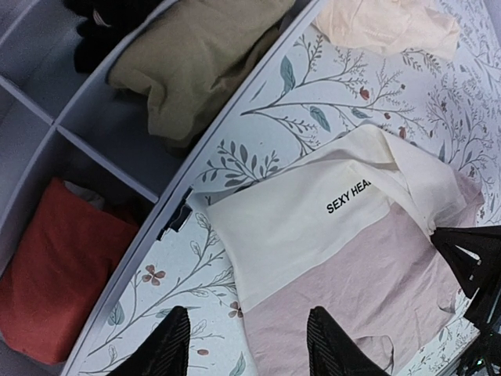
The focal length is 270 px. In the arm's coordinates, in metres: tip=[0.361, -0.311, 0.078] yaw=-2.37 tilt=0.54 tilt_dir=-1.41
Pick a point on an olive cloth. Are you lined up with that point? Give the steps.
Olive cloth: at (196, 63)
Where the gripper would land: (210, 265)
Error right in the picture ≈ -0.018 m
Error up in the picture ≈ 0.104 m
Picture right, in the arm's axes = (cos(yaw), sin(yaw)) = (cos(-2.37), sin(-2.37)) = (-0.717, -0.697)
Picture up, in the arm's axes = (-sin(yaw), cos(yaw)) = (0.697, -0.717)
Move = error right × picture right + error up × picture up = -0.018 × (-0.717, -0.697) + 0.104 × (0.697, -0.717) = (0.085, -0.062) m
Target = tip + move = (0.361, -0.311) + (0.085, -0.062) = (0.446, -0.373) m
Length of the move = √(0.085² + (-0.062)²) = 0.105 m
Lined up (within 0.02 m)? 0.105 ≥ 0.02, so no
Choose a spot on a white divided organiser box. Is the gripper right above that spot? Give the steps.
White divided organiser box: at (157, 212)
Where the gripper would land: (210, 265)
Error right in the picture ≈ -0.032 m
Error up in the picture ≈ 0.039 m
Picture right, in the arm's axes = (cos(yaw), sin(yaw)) = (cos(-2.37), sin(-2.37)) = (-0.717, -0.697)
Picture up, in the arm's axes = (-sin(yaw), cos(yaw)) = (0.697, -0.717)
Move = error right × picture right + error up × picture up = -0.032 × (-0.717, -0.697) + 0.039 × (0.697, -0.717) = (0.050, -0.006) m
Target = tip + move = (0.361, -0.311) + (0.050, -0.006) = (0.411, -0.317) m
Length of the move = √(0.050² + (-0.006)²) = 0.050 m
Lined up (within 0.02 m)? 0.050 ≥ 0.02, so no
